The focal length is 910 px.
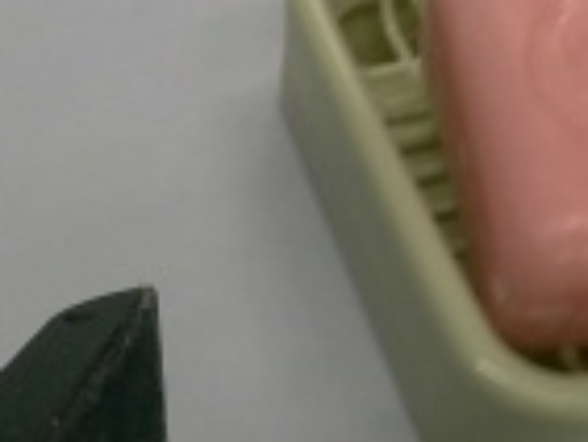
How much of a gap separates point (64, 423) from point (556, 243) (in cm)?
8.7

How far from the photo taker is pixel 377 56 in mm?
211

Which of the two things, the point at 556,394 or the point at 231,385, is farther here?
the point at 231,385

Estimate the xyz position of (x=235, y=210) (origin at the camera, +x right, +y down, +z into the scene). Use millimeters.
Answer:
(-12, -2, 198)

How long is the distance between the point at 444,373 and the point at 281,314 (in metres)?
0.045

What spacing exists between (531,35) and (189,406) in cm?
9.1

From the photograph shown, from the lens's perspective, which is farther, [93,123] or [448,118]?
[93,123]

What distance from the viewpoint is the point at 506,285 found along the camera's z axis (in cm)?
14.1

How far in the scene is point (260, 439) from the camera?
164 mm

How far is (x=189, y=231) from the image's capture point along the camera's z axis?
19.4 centimetres

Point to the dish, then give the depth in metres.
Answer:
(556, 431), 0.136 metres

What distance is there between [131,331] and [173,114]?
0.422ft

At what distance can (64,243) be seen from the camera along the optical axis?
7.58 inches

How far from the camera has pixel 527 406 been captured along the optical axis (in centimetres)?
13.4

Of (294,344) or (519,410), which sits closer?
(519,410)

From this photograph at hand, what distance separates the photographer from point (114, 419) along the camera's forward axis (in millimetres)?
86

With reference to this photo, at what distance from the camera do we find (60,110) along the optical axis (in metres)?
0.217

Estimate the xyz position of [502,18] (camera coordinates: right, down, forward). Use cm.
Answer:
(3.7, -3.6, 16.2)
